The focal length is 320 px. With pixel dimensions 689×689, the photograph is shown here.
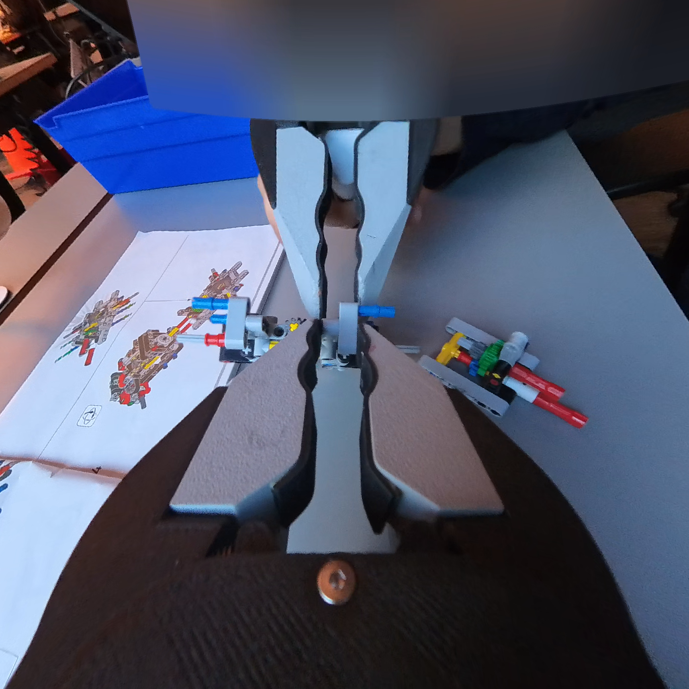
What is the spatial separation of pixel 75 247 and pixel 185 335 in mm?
296

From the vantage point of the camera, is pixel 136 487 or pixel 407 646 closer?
pixel 407 646

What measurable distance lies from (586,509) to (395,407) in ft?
0.416

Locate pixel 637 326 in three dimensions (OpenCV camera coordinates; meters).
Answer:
(0.173, -0.010, 0.194)

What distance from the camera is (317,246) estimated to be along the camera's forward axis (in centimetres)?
15.8

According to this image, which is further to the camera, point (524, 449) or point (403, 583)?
point (524, 449)

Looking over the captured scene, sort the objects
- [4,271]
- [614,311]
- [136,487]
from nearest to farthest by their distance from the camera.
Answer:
1. [136,487]
2. [614,311]
3. [4,271]

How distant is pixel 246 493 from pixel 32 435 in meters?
0.272

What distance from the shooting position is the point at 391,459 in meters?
0.073

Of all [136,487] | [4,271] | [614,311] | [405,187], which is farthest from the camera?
[4,271]

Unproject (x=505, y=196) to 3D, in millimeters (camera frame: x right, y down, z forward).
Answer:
(140, -129, 291)

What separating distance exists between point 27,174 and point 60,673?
10.283 feet

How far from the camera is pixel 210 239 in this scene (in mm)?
345

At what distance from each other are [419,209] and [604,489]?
25.2 centimetres

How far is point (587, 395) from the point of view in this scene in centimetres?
17.6

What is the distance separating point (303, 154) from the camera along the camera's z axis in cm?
16.2

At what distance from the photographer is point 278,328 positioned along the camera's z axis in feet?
0.498

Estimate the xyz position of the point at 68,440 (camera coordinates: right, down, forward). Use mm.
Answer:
(-196, 68, 224)

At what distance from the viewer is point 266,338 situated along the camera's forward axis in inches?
5.88

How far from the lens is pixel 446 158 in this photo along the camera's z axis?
308 millimetres

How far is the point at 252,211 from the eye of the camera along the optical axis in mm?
368

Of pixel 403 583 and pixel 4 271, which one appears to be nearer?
pixel 403 583
